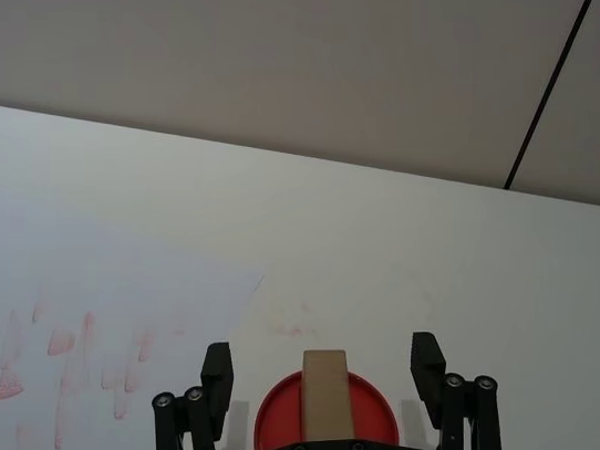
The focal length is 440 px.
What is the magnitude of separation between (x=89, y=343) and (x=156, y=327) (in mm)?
35

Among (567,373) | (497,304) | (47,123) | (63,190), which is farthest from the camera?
(47,123)

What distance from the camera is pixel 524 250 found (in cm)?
31.3

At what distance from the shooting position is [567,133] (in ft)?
1.081

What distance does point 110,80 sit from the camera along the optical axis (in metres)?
0.384

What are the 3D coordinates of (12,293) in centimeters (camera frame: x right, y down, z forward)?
(-16.7, 4.0, 25.3)

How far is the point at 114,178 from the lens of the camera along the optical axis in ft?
1.133

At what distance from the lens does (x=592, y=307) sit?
276 mm

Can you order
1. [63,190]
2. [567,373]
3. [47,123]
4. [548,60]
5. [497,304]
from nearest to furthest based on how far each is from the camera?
[567,373] < [497,304] < [548,60] < [63,190] < [47,123]

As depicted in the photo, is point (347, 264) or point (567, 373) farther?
point (347, 264)

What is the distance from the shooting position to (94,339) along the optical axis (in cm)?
23.5

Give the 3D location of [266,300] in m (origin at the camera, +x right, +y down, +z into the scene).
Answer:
(-0.021, 0.046, 0.266)

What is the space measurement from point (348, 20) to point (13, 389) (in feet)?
0.990

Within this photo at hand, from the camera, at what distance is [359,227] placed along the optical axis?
1.054 feet

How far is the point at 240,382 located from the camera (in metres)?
0.223

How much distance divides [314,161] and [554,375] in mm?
236

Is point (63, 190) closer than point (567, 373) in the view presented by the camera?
No

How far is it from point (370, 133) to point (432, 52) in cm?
7.9

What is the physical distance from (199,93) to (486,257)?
0.868ft

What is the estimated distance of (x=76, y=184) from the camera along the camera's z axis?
13.29 inches

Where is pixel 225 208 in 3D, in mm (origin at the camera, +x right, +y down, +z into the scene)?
(-56, -12, 328)

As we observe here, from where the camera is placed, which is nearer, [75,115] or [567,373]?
[567,373]

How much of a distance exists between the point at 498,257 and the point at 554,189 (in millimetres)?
105
